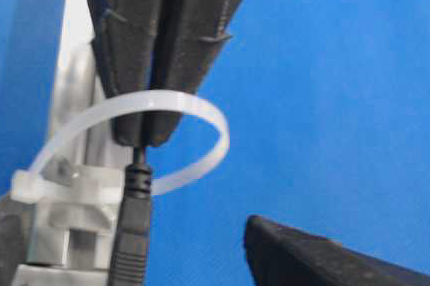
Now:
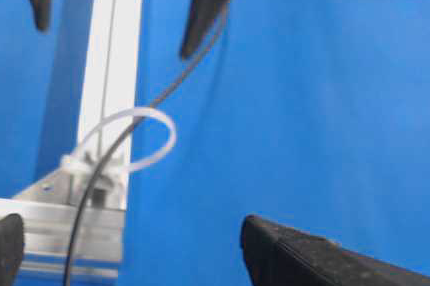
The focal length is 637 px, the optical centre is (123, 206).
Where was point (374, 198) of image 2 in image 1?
out of view
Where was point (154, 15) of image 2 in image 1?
out of view
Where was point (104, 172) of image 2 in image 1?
[90, 200]
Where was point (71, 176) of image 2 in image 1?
[32, 207]
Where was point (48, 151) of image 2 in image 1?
[5, 148]
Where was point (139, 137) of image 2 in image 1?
hidden
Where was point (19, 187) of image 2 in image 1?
out of view
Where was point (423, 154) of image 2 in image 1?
out of view
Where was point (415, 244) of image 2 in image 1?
out of view
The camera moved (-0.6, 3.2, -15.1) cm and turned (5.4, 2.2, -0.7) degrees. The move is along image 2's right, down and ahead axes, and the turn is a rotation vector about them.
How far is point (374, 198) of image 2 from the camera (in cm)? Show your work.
Match in image 1: out of view, so can't triangulate
Depth ≈ 38.1 cm
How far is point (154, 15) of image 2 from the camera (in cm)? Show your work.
Match in image 1: out of view, so can't triangulate
Depth ≈ 44.1 cm
